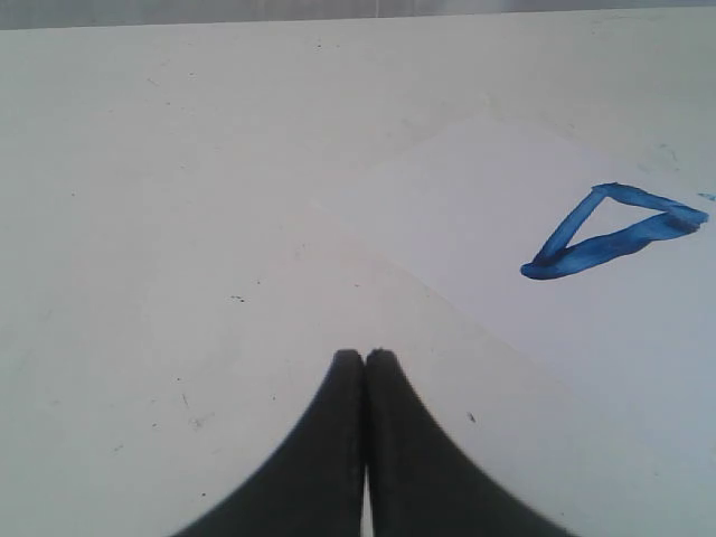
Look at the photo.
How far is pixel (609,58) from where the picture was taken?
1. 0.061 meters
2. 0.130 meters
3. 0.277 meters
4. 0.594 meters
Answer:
4
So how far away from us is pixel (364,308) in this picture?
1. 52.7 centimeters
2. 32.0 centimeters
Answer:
2
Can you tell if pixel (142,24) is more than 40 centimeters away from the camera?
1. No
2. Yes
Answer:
2
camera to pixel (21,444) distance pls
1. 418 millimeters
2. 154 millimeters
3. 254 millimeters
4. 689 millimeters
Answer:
3
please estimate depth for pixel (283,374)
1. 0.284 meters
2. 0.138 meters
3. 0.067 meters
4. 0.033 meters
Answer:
1
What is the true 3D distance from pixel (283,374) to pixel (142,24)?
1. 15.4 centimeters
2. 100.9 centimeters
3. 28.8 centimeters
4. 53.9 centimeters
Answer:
4
